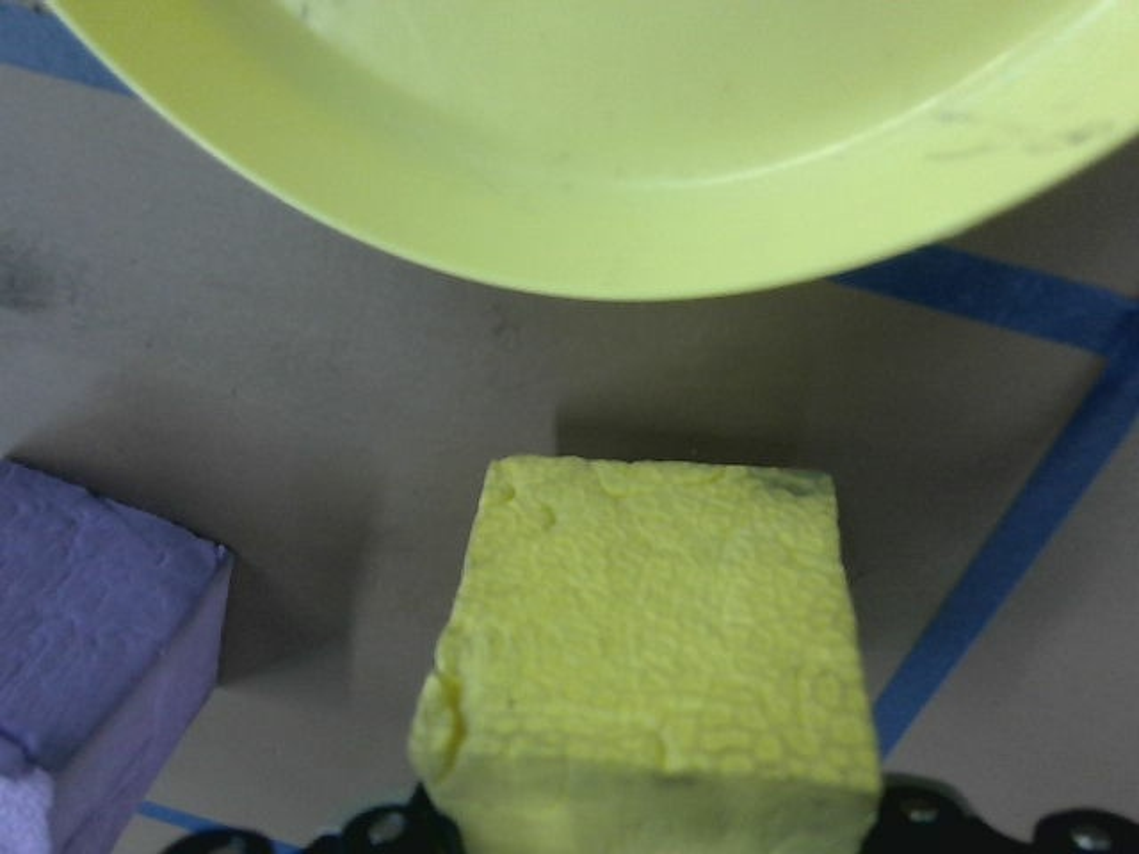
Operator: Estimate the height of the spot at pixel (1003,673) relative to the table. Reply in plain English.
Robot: It's 0.0cm up.
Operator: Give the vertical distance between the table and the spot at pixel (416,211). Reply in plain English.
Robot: It's 1.6cm up.
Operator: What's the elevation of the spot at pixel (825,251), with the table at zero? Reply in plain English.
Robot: It's 1.8cm up.
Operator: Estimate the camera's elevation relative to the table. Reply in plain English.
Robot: It's 12.9cm up.
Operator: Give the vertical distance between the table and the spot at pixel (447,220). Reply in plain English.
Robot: It's 1.6cm up.
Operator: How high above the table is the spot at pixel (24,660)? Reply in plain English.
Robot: It's 4.3cm up.
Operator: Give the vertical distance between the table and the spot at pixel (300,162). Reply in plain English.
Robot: Its height is 1.8cm.
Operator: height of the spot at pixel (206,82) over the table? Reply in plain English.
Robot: Its height is 1.6cm.
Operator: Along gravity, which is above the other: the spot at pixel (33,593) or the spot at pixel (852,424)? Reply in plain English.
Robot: It's the spot at pixel (33,593).
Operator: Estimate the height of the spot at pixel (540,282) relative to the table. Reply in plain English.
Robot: It's 2.2cm up.
